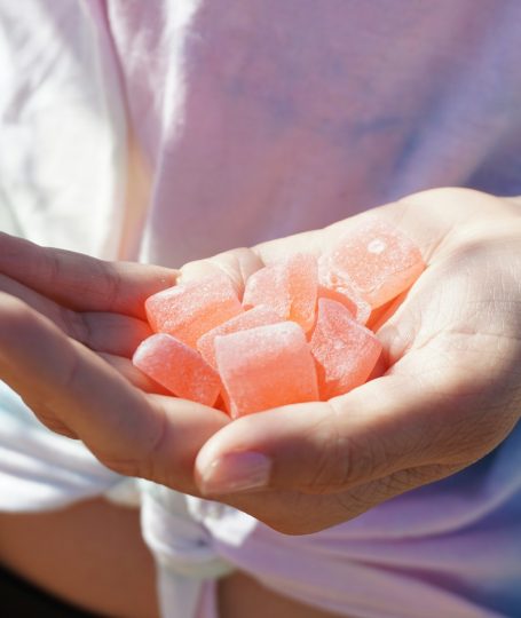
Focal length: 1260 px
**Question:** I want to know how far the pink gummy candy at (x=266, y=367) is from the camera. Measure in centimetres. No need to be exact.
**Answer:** That's 26 cm.

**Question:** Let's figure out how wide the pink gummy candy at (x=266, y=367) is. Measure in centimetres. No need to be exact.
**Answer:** Looks like 2 cm.

